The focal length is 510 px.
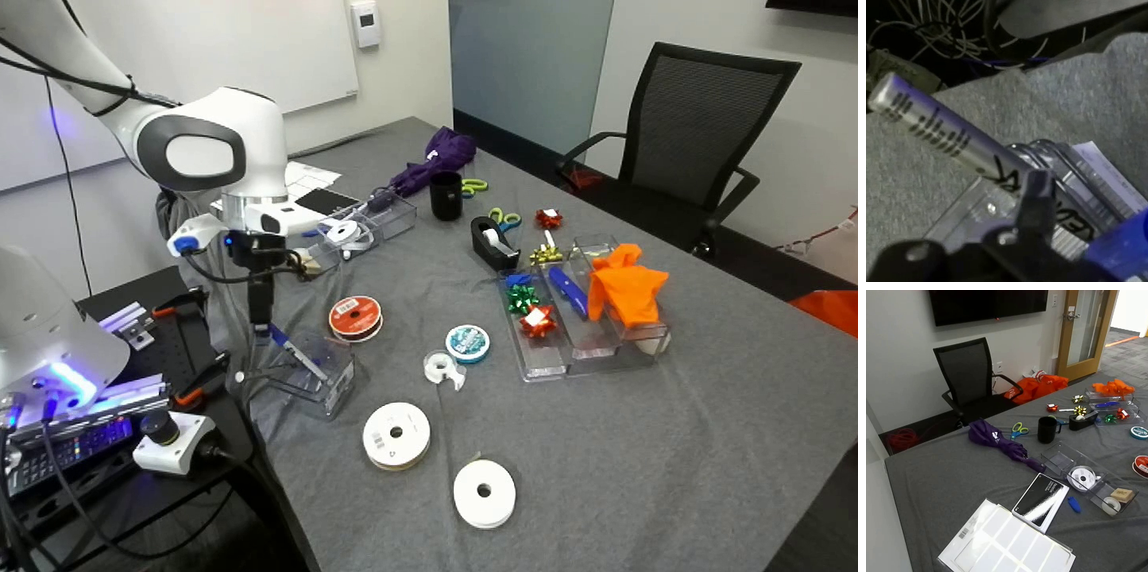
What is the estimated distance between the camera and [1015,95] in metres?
0.314

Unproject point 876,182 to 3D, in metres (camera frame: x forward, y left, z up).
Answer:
(0.379, 0.089, -0.029)

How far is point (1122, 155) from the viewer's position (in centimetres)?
27.8

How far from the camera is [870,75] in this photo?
1.232 metres

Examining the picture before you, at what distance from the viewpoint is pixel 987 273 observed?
0.114m

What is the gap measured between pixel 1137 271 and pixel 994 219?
0.145 meters

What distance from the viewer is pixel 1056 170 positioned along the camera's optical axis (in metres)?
0.212

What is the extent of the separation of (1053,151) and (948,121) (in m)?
0.057

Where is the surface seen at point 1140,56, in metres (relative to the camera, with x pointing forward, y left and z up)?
(0.271, -0.073, 0.047)

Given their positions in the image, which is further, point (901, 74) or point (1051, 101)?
point (901, 74)

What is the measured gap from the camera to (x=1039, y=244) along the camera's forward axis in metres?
0.114

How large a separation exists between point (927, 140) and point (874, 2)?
1.242m

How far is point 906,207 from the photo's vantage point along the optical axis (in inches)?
14.46

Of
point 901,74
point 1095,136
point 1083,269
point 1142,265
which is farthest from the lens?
point 901,74

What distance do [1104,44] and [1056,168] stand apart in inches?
4.38

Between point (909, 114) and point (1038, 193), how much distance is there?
6.3 centimetres

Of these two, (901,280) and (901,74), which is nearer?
(901,280)

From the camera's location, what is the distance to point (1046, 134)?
0.302 meters

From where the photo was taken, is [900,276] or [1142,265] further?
[1142,265]

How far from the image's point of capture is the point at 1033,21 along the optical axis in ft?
1.015

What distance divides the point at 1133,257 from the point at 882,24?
126.5 cm

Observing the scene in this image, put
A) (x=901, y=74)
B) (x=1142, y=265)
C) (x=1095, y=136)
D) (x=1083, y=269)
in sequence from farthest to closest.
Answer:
(x=901, y=74), (x=1095, y=136), (x=1142, y=265), (x=1083, y=269)

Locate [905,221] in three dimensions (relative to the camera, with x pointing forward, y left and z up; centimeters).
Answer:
(36.9, 6.8, -5.5)
